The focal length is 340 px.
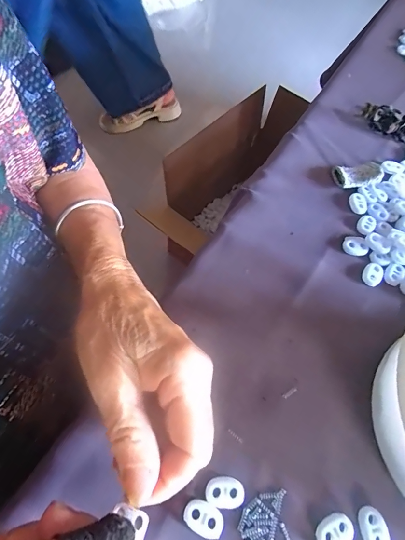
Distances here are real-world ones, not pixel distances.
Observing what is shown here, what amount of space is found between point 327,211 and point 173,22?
1680 mm

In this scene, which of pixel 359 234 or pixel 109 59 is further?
pixel 109 59

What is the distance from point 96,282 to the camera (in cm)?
20.4

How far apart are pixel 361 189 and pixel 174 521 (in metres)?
0.309

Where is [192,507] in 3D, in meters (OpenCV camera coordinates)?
(-0.006, 0.137, 0.204)

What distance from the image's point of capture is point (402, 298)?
0.930 feet

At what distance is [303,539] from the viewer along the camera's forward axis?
0.669 feet

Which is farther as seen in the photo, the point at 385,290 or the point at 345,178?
the point at 345,178

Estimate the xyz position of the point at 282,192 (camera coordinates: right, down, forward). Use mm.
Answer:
(77, -75, 325)

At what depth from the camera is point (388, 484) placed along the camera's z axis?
0.217 metres

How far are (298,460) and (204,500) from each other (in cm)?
6.4

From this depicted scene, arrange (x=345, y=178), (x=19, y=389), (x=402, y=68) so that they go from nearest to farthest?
(x=19, y=389) → (x=345, y=178) → (x=402, y=68)

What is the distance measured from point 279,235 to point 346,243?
60mm

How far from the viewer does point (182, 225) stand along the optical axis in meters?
0.697

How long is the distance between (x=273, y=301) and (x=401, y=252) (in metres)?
0.120

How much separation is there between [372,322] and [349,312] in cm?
1.9

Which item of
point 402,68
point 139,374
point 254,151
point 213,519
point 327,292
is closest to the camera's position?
point 139,374

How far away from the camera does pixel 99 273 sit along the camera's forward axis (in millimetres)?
207

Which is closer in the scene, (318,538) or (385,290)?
(318,538)

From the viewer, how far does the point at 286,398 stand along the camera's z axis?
23.8cm

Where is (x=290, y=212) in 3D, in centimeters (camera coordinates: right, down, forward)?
(8.2, -5.3, 31.4)

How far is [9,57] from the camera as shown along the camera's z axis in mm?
211

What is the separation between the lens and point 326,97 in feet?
1.300
